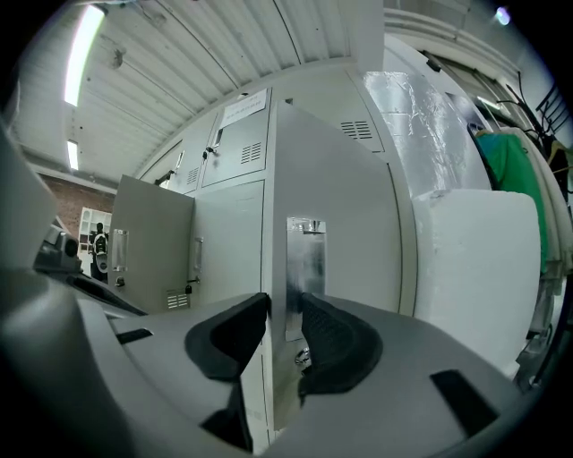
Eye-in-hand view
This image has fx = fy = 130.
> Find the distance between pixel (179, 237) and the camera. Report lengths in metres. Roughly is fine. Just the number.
0.38
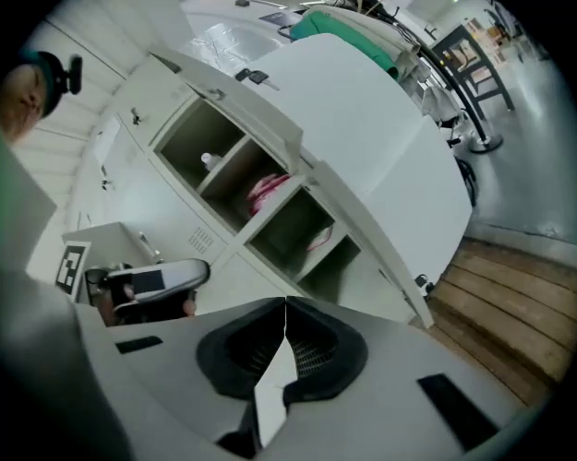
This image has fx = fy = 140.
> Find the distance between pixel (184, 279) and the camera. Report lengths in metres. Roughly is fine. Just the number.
0.11
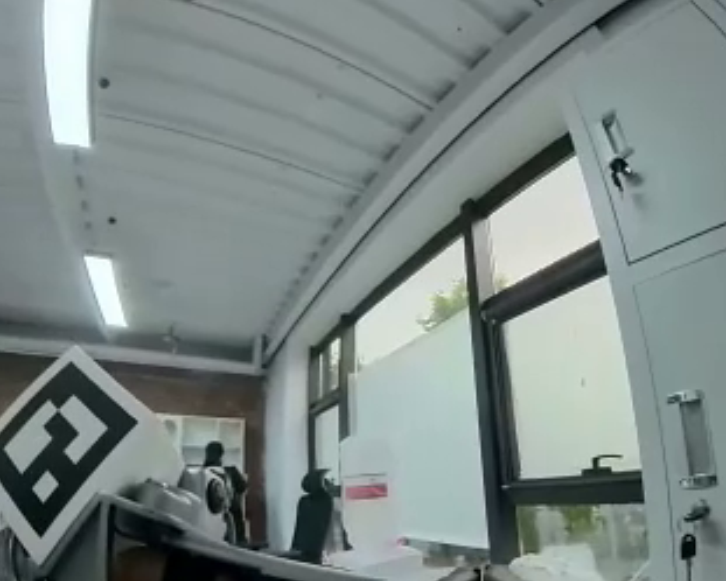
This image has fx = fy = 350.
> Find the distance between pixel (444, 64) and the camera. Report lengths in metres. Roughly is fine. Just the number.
1.63
